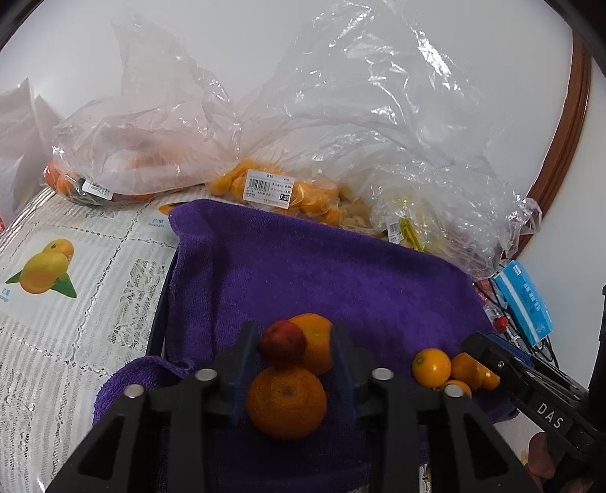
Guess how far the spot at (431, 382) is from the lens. 147mm
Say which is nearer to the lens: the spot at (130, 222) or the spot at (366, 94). the spot at (366, 94)
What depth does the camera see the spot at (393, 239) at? 291mm
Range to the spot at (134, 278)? 152mm
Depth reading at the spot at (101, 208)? 189mm
